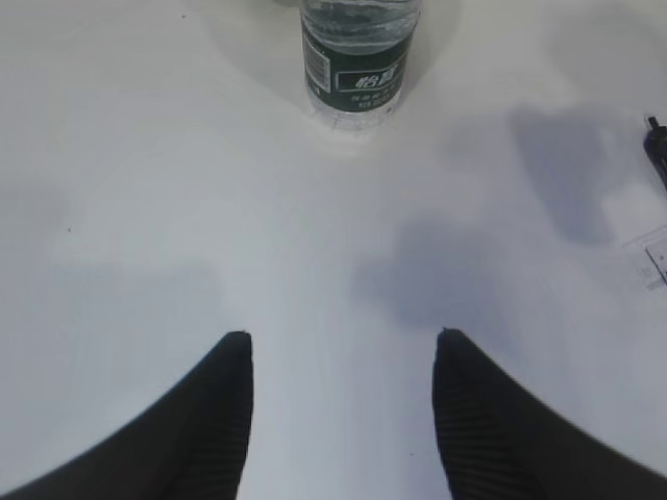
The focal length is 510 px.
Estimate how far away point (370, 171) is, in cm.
32.1
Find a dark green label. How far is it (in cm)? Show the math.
Position in the image: (355, 83)
Edge pixels: (305, 67), (403, 75)
Span in the image = √((403 − 305)² + (75 − 67)²) = 98 px
True span ≈ 5.5 cm
Distance = focal length × true span / span in the image = 510 × 5.5 / 98 = 28.6 cm
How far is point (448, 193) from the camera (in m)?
0.317
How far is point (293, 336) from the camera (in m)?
0.290
